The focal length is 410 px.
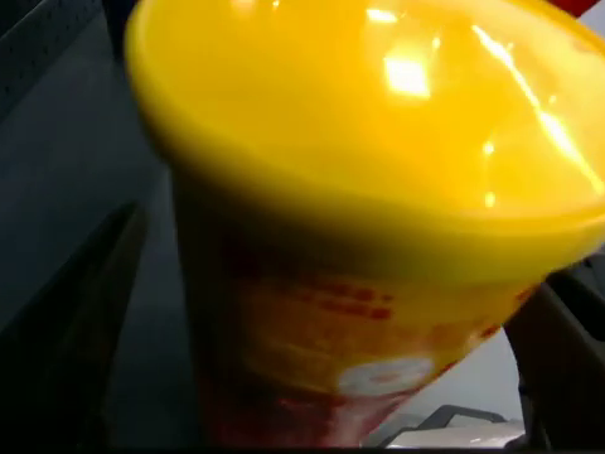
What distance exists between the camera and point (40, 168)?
332 millimetres

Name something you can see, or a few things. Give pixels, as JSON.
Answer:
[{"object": "can", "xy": [380, 151]}]

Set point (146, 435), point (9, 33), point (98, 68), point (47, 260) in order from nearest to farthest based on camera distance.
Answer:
1. point (146, 435)
2. point (47, 260)
3. point (9, 33)
4. point (98, 68)

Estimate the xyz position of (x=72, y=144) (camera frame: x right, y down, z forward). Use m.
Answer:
(-0.205, -0.074, 0.356)

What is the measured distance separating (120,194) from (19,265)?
0.087 metres

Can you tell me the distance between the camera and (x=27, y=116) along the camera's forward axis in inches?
14.90

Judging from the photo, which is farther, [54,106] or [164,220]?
[54,106]

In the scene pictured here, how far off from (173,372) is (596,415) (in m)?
0.203

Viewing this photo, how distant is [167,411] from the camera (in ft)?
0.706

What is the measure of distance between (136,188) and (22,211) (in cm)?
8.6

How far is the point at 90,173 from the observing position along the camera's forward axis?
33.3 cm

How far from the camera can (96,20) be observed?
494 mm

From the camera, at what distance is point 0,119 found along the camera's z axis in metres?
0.367

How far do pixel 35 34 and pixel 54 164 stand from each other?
15.8 centimetres

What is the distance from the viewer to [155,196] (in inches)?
12.58

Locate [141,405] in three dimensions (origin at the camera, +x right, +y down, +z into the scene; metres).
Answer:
(-0.087, 0.097, 0.216)

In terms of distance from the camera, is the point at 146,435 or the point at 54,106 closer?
the point at 146,435

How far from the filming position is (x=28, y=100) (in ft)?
1.304
